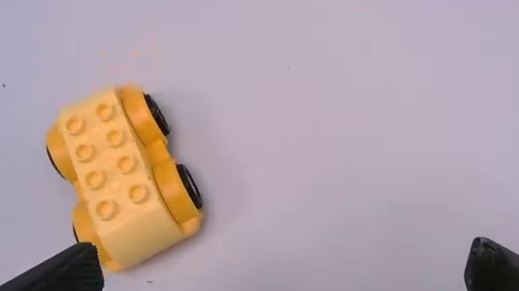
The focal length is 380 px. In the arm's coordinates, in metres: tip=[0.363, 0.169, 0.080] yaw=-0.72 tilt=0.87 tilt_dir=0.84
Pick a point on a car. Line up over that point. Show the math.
Car: at (116, 167)
Going straight down, the gripper lands at: (281, 278)
Error right in the image ≈ -0.078 m
Error up in the image ≈ 0.048 m
Image right, in the arm's axes = (cos(yaw), sin(yaw)) = (cos(-0.72), sin(-0.72)) = (0.752, -0.659)
Image up, in the arm's axes = (-sin(yaw), cos(yaw)) = (0.659, 0.752)
Move = error right · image right + error up · image up = -0.078 · (0.752, -0.659) + 0.048 · (0.659, 0.752) = (-0.027, 0.087) m
Target = tip + move = (0.363, 0.169) + (-0.027, 0.087) = (0.336, 0.256) m
Length of the move = √((-0.027)² + 0.087²) = 0.091 m
Already lined up (within 0.02 m)? 0.091 ≥ 0.02, so no
